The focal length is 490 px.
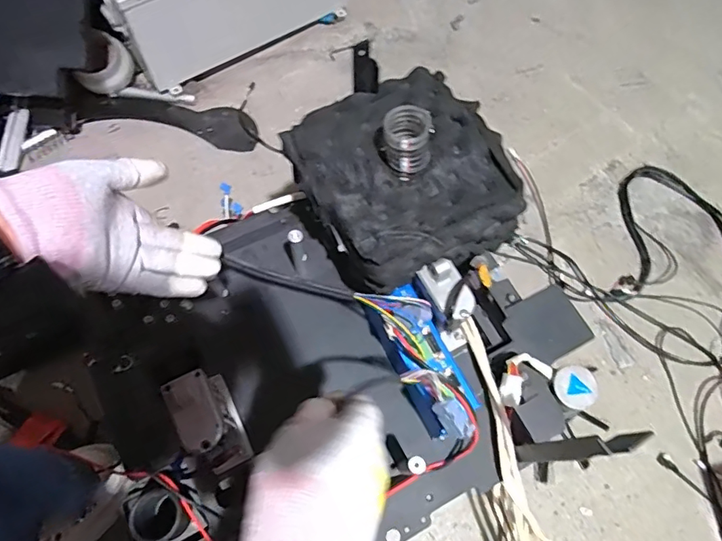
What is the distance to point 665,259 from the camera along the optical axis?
2.665 feet

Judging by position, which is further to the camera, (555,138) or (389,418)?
(555,138)

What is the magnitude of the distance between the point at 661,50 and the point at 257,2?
0.81 m

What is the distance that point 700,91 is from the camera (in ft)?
3.16

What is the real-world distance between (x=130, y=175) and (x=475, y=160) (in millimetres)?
329

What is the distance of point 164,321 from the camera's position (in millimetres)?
577

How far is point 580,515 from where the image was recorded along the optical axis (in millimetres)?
663

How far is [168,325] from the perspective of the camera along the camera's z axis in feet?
1.90

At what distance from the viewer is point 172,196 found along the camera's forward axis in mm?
818

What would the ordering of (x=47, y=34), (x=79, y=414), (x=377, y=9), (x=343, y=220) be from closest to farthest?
(x=343, y=220) → (x=79, y=414) → (x=47, y=34) → (x=377, y=9)

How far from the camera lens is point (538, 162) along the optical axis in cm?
89.4

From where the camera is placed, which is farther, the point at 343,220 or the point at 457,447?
the point at 457,447

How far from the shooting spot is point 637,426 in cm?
71.0

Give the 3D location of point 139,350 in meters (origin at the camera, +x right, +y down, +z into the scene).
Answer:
(-0.259, 0.094, 0.569)

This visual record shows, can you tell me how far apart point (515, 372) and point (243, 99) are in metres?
0.70

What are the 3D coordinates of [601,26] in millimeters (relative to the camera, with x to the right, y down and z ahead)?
(509, -516, 1029)

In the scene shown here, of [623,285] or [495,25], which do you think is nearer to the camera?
[623,285]

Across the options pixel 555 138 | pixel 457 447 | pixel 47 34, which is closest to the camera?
pixel 457 447

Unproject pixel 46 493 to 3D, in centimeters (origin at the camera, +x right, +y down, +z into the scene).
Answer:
(-33.2, 23.6, 51.3)

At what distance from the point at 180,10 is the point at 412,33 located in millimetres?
467

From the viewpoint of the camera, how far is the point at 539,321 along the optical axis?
2.026 ft

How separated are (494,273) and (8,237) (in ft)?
1.75

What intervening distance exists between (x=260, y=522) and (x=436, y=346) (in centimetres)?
31.6
